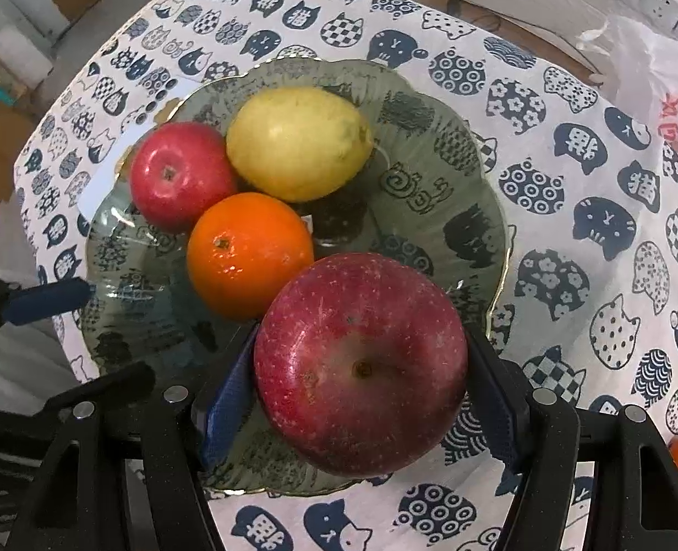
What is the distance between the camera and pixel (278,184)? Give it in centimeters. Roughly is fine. approx. 17 cm
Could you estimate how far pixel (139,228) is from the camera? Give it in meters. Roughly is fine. approx. 0.24 m
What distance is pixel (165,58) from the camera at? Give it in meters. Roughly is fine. approx. 0.28 m
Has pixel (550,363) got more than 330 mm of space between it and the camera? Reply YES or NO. NO
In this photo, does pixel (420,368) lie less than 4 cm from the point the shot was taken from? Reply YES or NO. NO
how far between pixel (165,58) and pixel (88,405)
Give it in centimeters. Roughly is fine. approx. 36 cm
